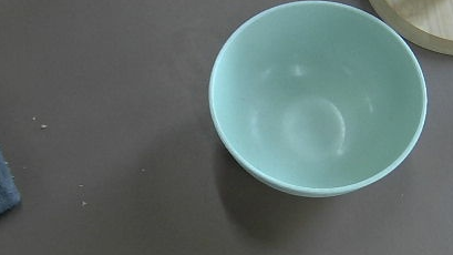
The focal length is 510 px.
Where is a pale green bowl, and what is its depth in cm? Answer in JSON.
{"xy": [317, 97], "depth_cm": 36.3}
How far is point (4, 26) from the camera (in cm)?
39.9
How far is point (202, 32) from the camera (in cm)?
39.6
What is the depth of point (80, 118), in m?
0.373
